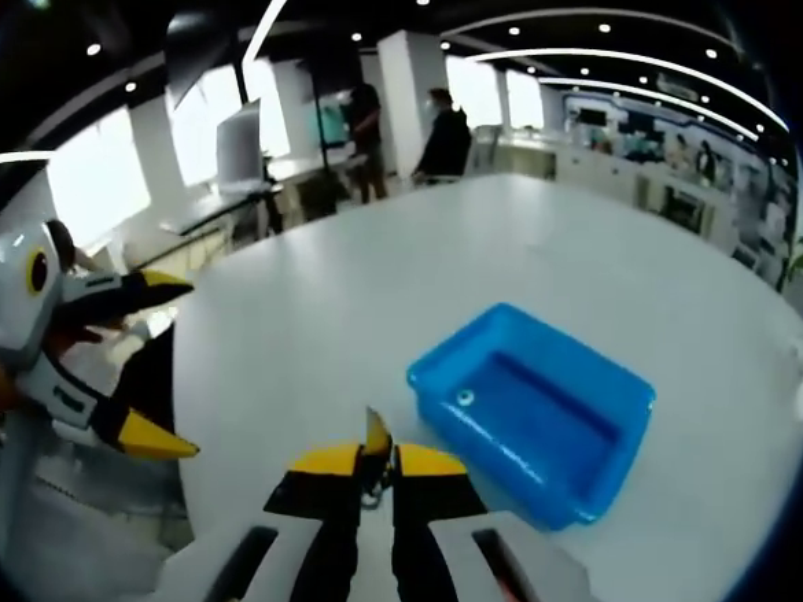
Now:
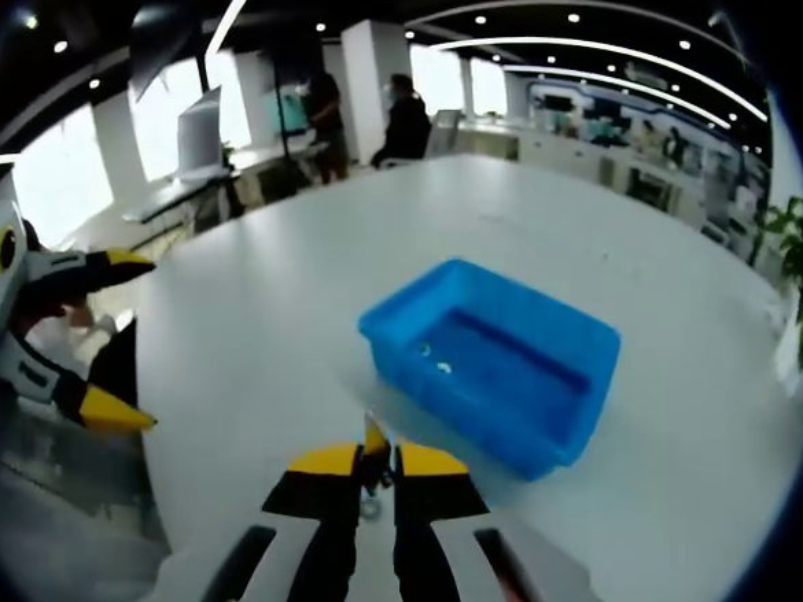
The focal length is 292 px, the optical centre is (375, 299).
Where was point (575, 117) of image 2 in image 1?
[611, 131]
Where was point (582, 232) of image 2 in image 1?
[622, 264]
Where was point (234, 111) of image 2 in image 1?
[272, 120]
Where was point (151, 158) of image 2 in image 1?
[189, 164]
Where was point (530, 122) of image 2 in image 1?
[566, 137]
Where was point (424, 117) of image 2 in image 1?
[465, 129]
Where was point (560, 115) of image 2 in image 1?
[596, 130]
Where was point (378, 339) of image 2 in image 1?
[425, 390]
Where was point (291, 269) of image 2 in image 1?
[333, 296]
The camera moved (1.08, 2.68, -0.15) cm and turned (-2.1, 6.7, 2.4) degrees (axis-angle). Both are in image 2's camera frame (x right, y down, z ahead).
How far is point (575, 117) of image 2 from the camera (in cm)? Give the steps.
Same point in image 1: (611, 131)
Lens distortion: too large to triangulate
Depth ≈ 310.8 cm
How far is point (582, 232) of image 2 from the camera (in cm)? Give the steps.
Same point in image 1: (622, 264)
Lens distortion: too large to triangulate
Depth ≈ 41.4 cm
